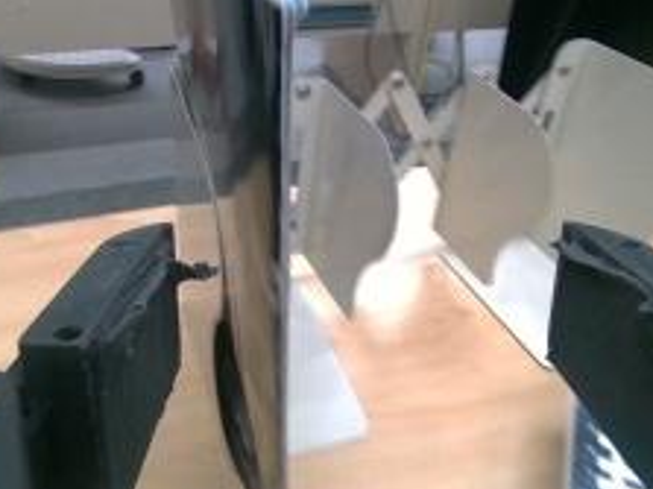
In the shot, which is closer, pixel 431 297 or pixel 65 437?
pixel 65 437

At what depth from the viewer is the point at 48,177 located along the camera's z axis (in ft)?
5.328

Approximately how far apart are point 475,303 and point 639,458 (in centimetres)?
39.8

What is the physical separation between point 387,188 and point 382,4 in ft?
4.971

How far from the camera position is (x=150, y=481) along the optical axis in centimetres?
33.2

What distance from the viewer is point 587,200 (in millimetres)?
479

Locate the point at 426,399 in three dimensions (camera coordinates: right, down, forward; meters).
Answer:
(0.061, 0.096, 0.398)

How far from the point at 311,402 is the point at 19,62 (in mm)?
1947

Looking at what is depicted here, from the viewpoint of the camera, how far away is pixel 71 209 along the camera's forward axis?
1.527 meters

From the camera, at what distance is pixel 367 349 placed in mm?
424

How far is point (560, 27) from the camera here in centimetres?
156.9

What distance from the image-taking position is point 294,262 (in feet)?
1.594

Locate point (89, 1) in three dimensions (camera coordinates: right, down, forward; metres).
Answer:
(-0.540, -0.553, 1.407)

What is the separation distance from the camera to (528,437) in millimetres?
385

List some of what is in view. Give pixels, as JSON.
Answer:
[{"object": "magazine", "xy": [241, 174]}]

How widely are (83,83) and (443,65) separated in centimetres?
120.3

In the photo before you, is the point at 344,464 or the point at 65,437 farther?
the point at 344,464

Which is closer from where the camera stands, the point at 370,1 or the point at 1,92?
the point at 370,1
